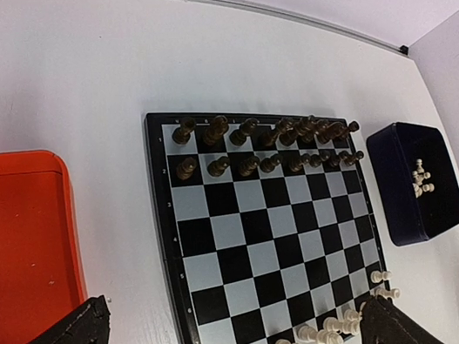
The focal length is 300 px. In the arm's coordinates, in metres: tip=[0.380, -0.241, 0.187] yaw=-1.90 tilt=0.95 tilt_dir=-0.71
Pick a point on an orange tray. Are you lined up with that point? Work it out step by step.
Orange tray: pixel (23, 275)
Spot straight below the gripper: (144, 297)
Gap right in the picture ≈ -0.109 m
Gap up in the picture ≈ 0.005 m
Picture right, in the arm's axes = (cos(yaw), sin(yaw)) = (cos(-1.90), sin(-1.90)) = (-0.323, -0.946)
Picture up, in the arm's axes = (-sin(yaw), cos(yaw)) = (0.946, -0.323)
Move = gap right × picture right + gap up × picture up = -0.109 × (-0.323, -0.946) + 0.005 × (0.946, -0.323) = (0.040, 0.101) m
Goal = tip + move = (0.380, -0.241) + (0.040, 0.101) = (0.420, -0.140) m
Length of the move = √(0.040² + 0.101²) = 0.109 m
Lined up (within 0.02 m)? 0.109 ≥ 0.02, so no
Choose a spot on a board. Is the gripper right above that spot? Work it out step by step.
Board: pixel (270, 253)
Spot straight below the gripper: (144, 297)
Gap right in the picture ≈ 0.119 m
Gap up in the picture ≈ 0.046 m
Picture right, in the arm's axes = (cos(yaw), sin(yaw)) = (cos(-1.90), sin(-1.90)) = (-0.323, -0.946)
Picture up, in the arm's axes = (-sin(yaw), cos(yaw)) = (0.946, -0.323)
Move = gap right × picture right + gap up × picture up = 0.119 × (-0.323, -0.946) + 0.046 × (0.946, -0.323) = (0.005, -0.127) m
Goal = tip + move = (0.380, -0.241) + (0.005, -0.127) = (0.385, -0.368) m
Length of the move = √(0.005² + (-0.127)²) = 0.127 m
Lined up (within 0.02 m)? 0.127 ≥ 0.02, so no
